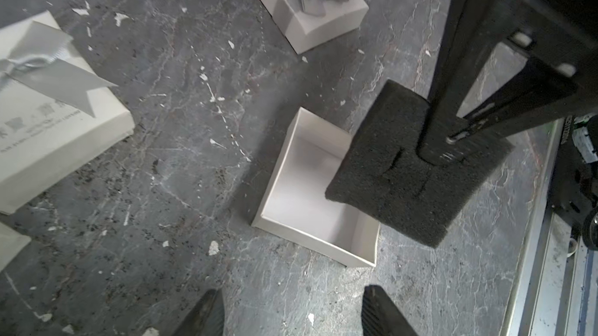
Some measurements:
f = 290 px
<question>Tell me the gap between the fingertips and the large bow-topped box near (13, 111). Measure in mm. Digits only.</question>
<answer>155</answer>
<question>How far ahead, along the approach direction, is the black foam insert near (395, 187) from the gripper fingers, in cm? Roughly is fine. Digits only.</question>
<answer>6</answer>
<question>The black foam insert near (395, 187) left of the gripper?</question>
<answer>no</answer>
